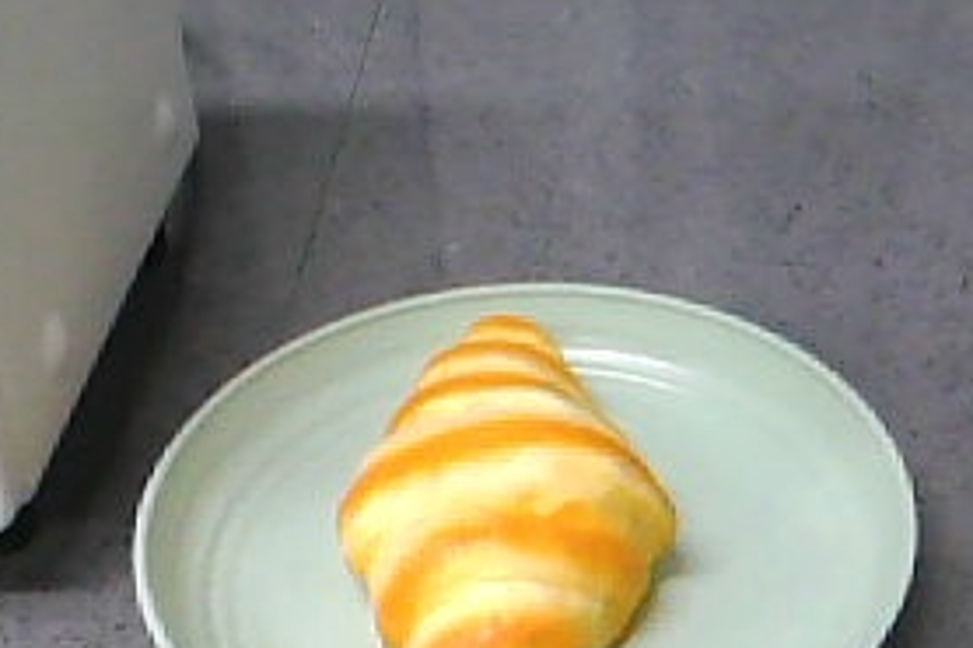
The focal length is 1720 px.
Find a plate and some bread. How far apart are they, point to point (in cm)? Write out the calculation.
Plate: pixel (782, 590), depth ≈ 43.8 cm
Bread: pixel (509, 523), depth ≈ 40.5 cm
Gap in the image plane ≈ 7.2 cm
Depth gap = 43.8 - 40.5 = 3.3 cm
Distance = sqrt(gap in the image plane^2 + depth gap^2) = sqrt(7.2^2 + 3.3^2) = 7.9 cm
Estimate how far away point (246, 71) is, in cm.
70.3
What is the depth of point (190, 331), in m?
0.555
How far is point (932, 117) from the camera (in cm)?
64.5
